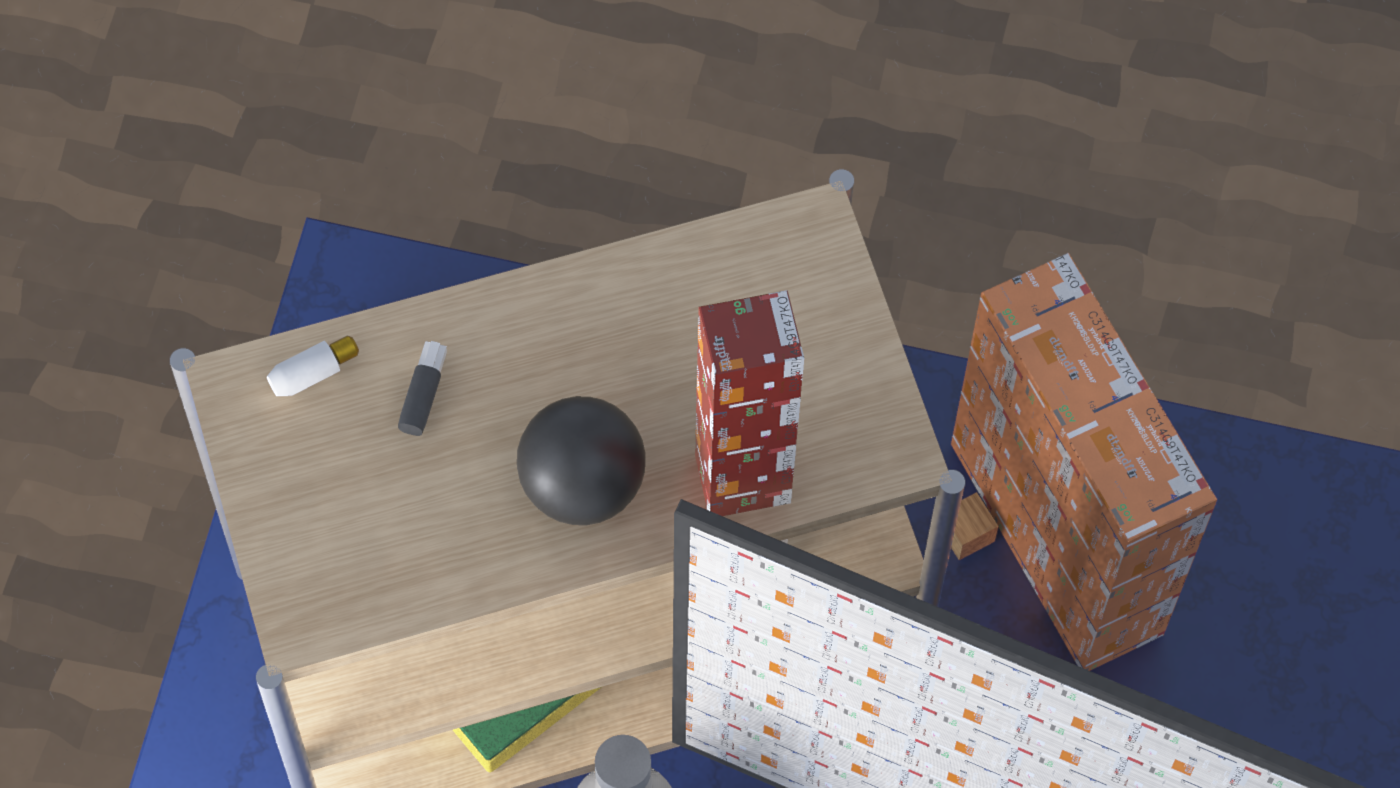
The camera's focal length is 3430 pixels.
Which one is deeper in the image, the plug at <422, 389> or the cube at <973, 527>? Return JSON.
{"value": "cube"}
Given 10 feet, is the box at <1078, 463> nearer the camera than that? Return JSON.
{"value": true}
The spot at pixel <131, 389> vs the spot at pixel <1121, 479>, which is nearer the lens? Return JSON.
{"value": "spot at pixel <1121, 479>"}
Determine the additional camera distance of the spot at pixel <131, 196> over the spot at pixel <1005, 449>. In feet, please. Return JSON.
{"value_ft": 3.8}
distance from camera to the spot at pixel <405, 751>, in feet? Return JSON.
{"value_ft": 6.7}
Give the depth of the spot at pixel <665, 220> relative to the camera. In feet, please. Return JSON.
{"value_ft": 10.5}
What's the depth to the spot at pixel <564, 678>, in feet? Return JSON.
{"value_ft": 6.3}
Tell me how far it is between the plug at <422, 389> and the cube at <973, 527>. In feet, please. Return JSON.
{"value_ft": 1.4}
